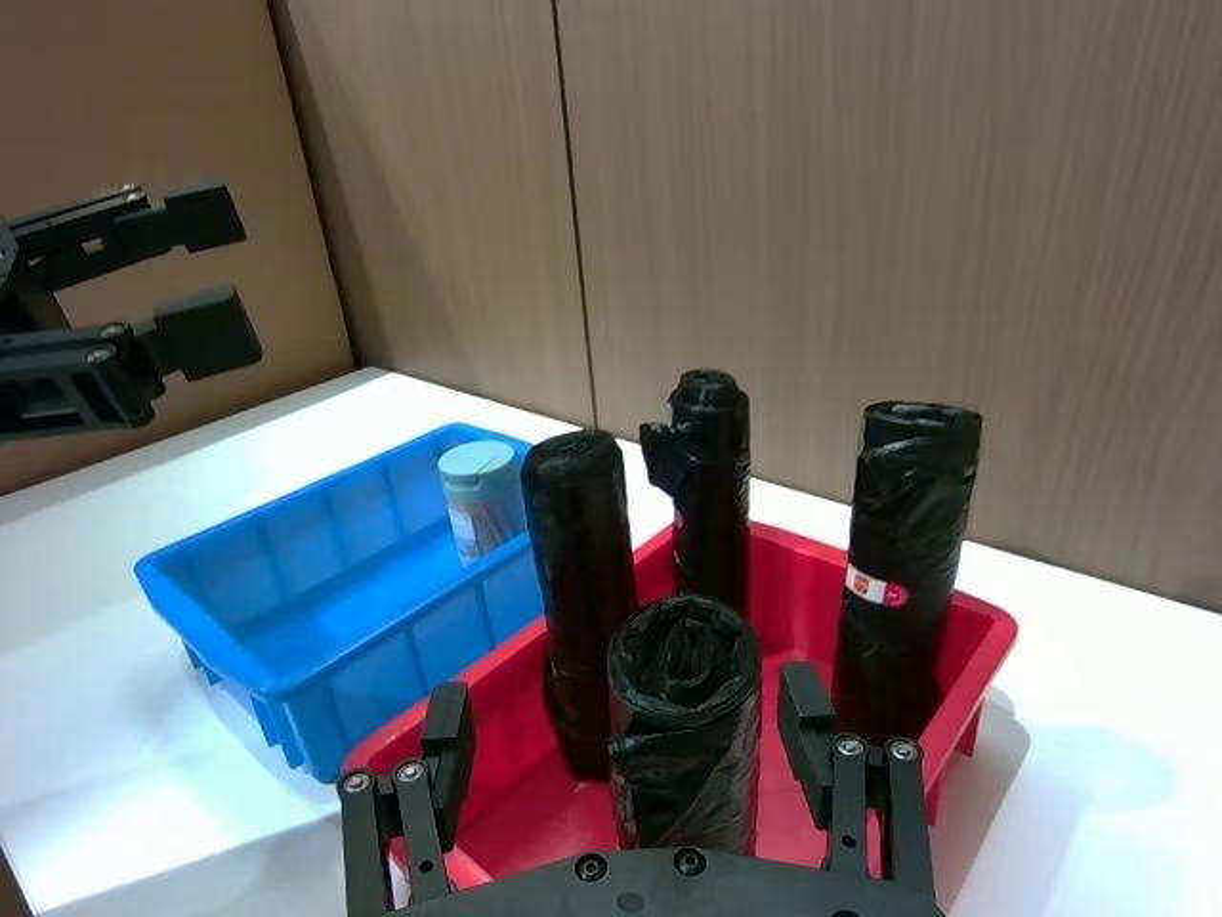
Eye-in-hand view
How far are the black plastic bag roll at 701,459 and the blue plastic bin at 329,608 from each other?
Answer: The distance separating the black plastic bag roll at 701,459 and the blue plastic bin at 329,608 is roughly 0.280 metres.
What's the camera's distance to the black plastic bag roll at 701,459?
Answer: The distance from the camera to the black plastic bag roll at 701,459 is 0.356 metres.
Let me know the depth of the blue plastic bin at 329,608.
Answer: The blue plastic bin at 329,608 appears at a camera distance of 0.489 metres.
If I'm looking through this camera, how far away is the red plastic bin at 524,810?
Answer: Seen from the camera, the red plastic bin at 524,810 lies at a depth of 0.339 metres.
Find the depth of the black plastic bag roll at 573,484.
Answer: Seen from the camera, the black plastic bag roll at 573,484 lies at a depth of 0.287 metres.
